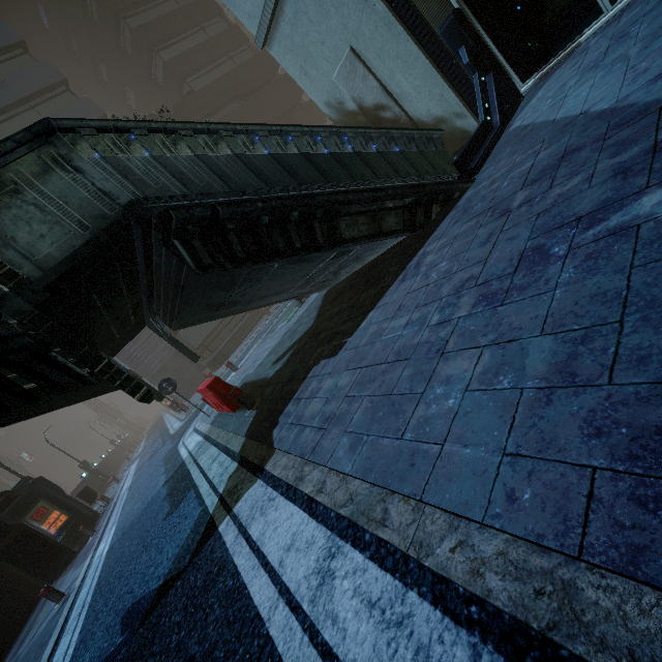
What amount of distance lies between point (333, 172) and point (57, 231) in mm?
3555

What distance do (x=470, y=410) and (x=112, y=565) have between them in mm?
8750

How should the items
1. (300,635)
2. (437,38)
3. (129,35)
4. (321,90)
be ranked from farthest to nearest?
(129,35)
(321,90)
(437,38)
(300,635)

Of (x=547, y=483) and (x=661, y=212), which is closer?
(x=547, y=483)

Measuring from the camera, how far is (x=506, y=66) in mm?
7352

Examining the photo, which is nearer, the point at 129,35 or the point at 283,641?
the point at 283,641

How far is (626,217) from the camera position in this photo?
7.29 ft

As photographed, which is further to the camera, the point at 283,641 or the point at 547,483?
the point at 283,641

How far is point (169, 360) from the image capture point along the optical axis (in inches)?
959

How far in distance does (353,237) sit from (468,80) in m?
6.02

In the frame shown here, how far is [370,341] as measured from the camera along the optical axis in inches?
168

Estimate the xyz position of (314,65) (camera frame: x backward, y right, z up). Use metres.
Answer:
(-9.47, -0.46, 7.59)

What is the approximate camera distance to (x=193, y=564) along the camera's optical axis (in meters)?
3.89

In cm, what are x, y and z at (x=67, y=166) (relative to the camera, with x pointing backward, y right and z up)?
(-340, -270, 169)

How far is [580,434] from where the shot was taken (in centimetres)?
149

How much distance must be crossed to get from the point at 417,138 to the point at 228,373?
1322cm

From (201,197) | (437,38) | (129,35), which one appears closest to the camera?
(201,197)

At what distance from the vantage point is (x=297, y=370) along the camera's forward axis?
20.1 feet

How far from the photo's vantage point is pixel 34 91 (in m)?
21.1

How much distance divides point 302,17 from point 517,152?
7602 mm

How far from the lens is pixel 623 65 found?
4.09 m

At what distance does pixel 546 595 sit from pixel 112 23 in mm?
39193

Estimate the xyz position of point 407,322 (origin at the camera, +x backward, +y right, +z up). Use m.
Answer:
(-3.81, 0.88, 0.10)
